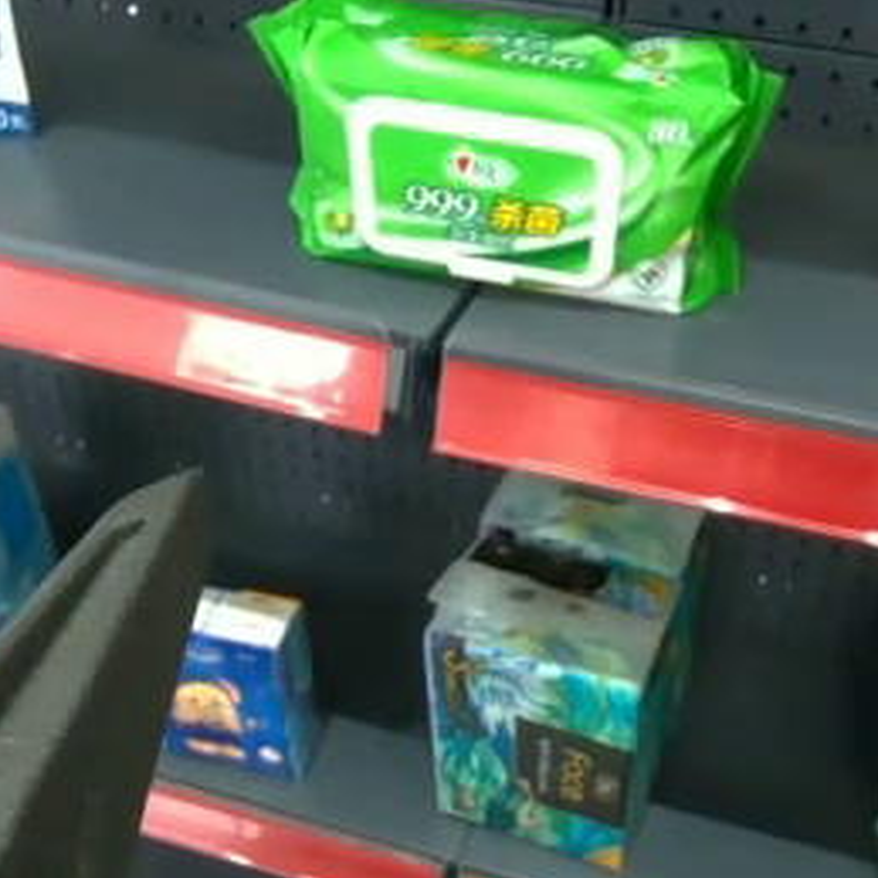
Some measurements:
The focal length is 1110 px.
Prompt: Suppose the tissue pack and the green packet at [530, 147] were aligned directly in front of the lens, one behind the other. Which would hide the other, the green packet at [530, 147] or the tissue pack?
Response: the green packet

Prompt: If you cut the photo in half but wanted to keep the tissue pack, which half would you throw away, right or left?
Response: right

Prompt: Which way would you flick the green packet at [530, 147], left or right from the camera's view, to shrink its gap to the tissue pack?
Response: left

